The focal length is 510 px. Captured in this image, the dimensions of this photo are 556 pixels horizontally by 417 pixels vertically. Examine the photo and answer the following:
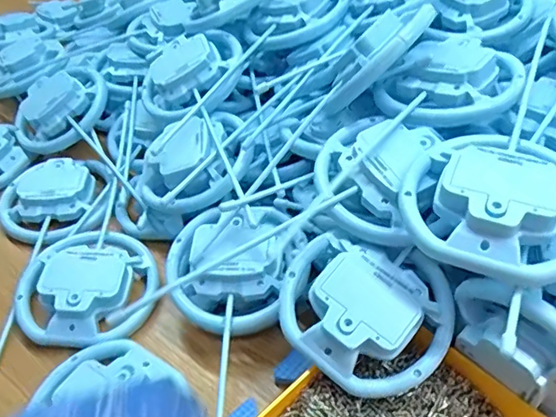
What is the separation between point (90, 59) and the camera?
58.5 cm

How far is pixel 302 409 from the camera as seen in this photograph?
0.963 feet

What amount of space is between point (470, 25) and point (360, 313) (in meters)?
0.276

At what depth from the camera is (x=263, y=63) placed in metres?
0.512

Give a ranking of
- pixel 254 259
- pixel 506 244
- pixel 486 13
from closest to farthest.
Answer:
pixel 506 244
pixel 254 259
pixel 486 13

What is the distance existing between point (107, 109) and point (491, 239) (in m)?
0.424

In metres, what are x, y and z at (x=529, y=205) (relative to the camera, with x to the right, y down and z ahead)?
(0.129, -0.002, 0.259)

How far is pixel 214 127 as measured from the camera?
429mm

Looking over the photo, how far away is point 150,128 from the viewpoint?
0.489m

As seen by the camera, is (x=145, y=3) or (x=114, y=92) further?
(x=145, y=3)

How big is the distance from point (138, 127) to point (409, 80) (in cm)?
26.6

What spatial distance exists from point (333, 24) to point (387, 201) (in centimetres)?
22.5

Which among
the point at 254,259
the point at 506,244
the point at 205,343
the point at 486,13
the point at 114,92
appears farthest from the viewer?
the point at 114,92

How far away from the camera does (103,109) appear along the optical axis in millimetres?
522

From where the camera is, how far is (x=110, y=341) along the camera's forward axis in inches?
13.94

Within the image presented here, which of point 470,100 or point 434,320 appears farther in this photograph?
point 470,100

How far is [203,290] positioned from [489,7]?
332 millimetres

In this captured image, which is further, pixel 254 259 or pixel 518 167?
pixel 254 259

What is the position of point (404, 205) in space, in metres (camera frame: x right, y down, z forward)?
(0.073, -0.002, 0.292)

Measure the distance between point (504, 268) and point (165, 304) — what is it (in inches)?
10.02

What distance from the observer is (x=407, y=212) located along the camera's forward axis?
0.287 m

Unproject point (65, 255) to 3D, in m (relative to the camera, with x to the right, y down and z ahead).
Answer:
(-0.164, 0.036, 0.390)

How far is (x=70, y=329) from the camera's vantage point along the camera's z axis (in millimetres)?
362
